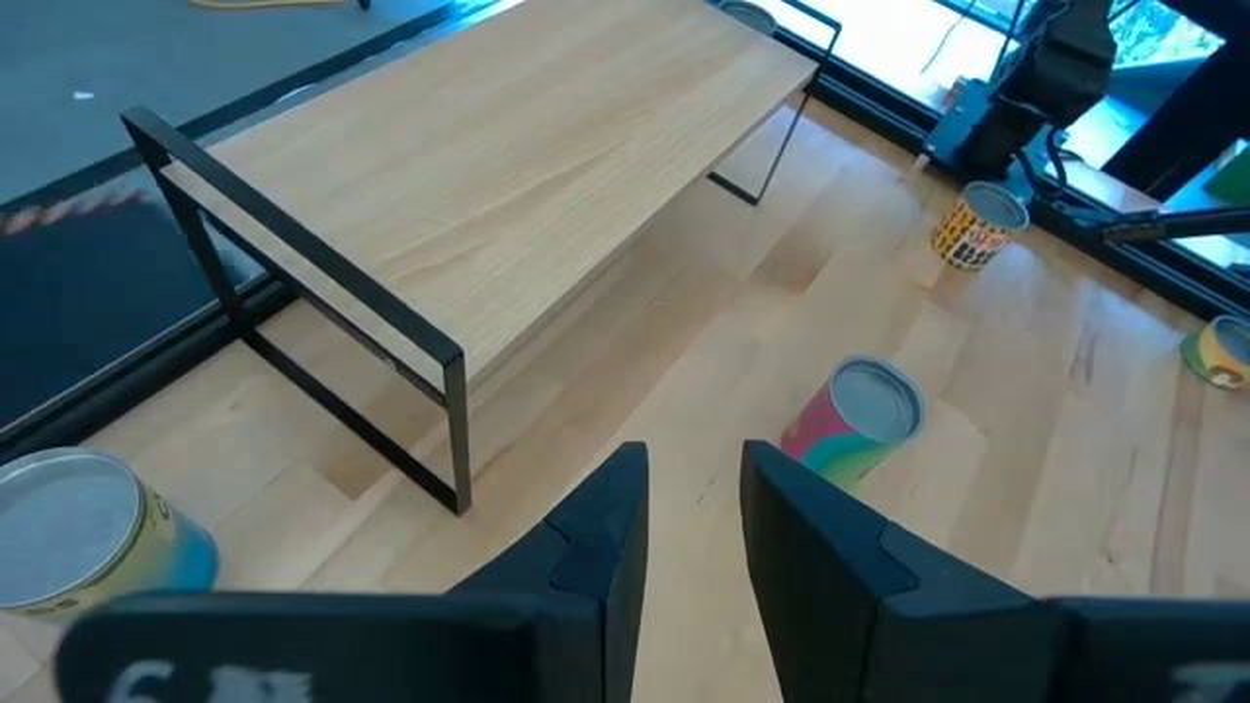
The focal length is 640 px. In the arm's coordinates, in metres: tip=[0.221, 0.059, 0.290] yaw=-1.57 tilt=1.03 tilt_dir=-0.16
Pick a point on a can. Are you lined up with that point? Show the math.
Can: at (862, 416)
Spot straight below the gripper: below the image
Offset right in the image ≈ 0.189 m
Offset up in the image ≈ 0.163 m
Image right, in the arm's axes = (cos(yaw), sin(yaw)) = (cos(-1.57), sin(-1.57)) = (0.001, -1.000)
Image up, in the arm's axes = (-sin(yaw), cos(yaw)) = (1.000, 0.001)
Move = offset right × image right + offset up × image up = 0.189 × (0.001, -1.000) + 0.163 × (1.000, 0.001) = (0.163, -0.189) m
Goal = tip + move = (0.221, 0.059) + (0.163, -0.189) = (0.384, -0.130) m
Length of the move = √(0.163² + (-0.189)²) = 0.250 m
Lined up (within 0.02 m)? 0.250 ≥ 0.02, so no
